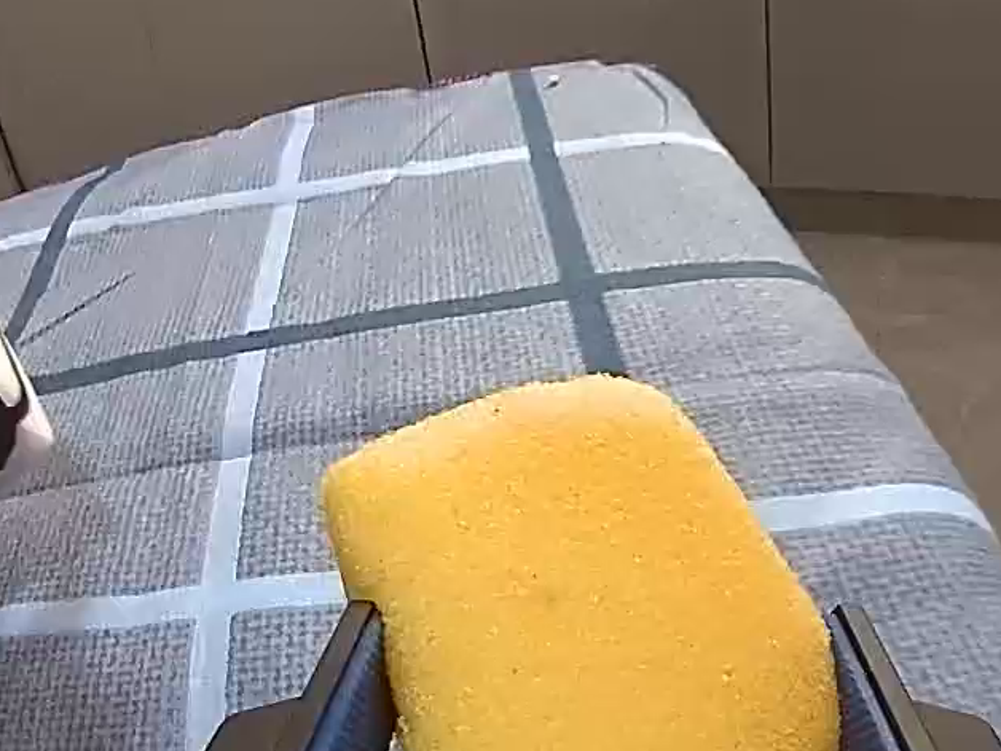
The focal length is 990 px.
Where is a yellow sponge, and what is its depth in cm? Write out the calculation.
Pixel: (608, 656)
Edges: (400, 722), (790, 572)
Span in pixels = sqrt((790 - 400)^2 + (722 - 572)^2) = 418 px
Physical span: about 4.9 cm
Depth = focal length * physical span / span in pixels = 990 * 4.9 / 418 = 11.6 cm
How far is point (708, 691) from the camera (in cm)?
10.6
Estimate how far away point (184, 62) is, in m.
1.256
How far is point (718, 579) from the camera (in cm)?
11.6
